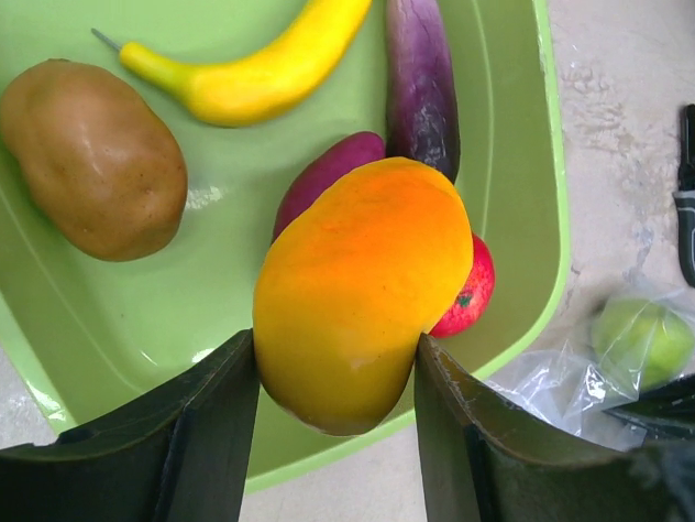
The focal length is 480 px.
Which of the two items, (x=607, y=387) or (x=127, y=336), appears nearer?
(x=127, y=336)

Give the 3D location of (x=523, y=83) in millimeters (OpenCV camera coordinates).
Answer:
(101, -102, 268)

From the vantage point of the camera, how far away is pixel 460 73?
307mm

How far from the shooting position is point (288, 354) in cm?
12.7

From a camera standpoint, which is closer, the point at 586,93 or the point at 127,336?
the point at 127,336

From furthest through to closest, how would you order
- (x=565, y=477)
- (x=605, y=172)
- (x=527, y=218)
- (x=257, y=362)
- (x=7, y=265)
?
(x=605, y=172)
(x=527, y=218)
(x=7, y=265)
(x=257, y=362)
(x=565, y=477)

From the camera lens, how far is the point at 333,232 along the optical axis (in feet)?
0.472

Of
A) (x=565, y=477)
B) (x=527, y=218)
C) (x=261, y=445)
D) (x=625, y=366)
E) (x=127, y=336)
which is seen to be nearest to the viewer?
(x=565, y=477)

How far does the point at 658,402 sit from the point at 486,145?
0.776 ft

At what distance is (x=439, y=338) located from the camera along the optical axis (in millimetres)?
297

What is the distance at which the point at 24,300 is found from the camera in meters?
0.189

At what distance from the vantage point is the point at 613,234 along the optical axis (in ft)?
1.330

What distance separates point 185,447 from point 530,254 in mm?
265

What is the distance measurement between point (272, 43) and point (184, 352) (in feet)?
0.591

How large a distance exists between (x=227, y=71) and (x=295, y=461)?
0.196 meters

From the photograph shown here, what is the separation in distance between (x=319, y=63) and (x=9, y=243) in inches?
6.59

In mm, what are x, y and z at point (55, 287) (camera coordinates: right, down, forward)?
(-134, 12, 220)

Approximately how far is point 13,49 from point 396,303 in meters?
0.229

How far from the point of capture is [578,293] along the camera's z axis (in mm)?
399

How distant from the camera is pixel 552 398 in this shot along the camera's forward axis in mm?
401

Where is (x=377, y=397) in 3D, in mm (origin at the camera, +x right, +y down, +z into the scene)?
(8, 37, 129)

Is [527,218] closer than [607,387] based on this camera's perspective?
Yes

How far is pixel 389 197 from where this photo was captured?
0.527 feet
